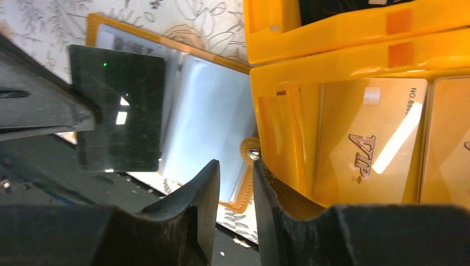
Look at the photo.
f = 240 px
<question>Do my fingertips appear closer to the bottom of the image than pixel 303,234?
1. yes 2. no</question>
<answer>2</answer>
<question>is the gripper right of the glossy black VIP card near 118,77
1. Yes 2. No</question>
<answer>1</answer>
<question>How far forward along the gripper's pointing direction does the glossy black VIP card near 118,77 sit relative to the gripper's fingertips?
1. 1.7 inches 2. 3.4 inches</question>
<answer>1</answer>
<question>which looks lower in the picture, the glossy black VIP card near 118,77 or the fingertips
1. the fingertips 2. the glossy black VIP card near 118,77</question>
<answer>1</answer>
